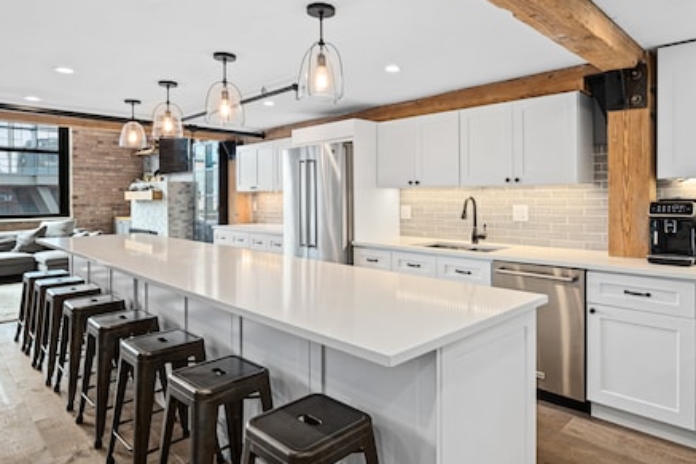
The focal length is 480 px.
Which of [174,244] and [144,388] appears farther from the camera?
[174,244]

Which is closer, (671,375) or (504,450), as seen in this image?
(504,450)

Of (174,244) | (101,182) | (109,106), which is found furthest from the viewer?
(101,182)

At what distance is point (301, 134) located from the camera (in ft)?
16.3

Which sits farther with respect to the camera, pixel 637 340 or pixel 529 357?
pixel 637 340

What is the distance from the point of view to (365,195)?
14.8ft

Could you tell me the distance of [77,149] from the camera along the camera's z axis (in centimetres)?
862

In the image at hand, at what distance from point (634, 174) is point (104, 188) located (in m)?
8.70

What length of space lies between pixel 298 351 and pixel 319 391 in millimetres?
182

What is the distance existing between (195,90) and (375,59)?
1.83 metres

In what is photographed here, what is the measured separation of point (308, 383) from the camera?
200 centimetres

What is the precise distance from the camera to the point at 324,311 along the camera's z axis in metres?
1.75

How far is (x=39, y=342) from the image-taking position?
153 inches

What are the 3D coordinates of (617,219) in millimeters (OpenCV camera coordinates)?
(1746, -82, 2950)

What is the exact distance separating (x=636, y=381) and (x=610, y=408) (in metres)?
0.26

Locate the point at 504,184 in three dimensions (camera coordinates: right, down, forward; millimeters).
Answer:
(1193, -365, 3524)

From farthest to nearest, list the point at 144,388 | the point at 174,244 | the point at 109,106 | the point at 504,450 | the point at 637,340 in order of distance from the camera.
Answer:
the point at 109,106 → the point at 174,244 → the point at 637,340 → the point at 144,388 → the point at 504,450

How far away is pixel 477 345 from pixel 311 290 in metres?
0.78

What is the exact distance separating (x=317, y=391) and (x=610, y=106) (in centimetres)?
250

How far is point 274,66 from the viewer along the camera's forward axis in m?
3.37

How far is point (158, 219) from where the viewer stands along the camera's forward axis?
26.9ft

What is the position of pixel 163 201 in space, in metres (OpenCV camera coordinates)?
(-2.96, -0.52, 8.07)

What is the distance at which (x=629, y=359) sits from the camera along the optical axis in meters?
2.63
